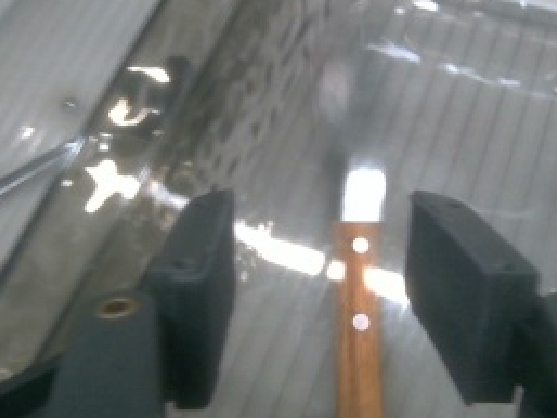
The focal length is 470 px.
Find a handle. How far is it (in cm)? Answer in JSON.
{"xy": [360, 408], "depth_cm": 16.4}
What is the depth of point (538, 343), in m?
0.07
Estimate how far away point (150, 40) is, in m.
0.15
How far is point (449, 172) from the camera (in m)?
0.20
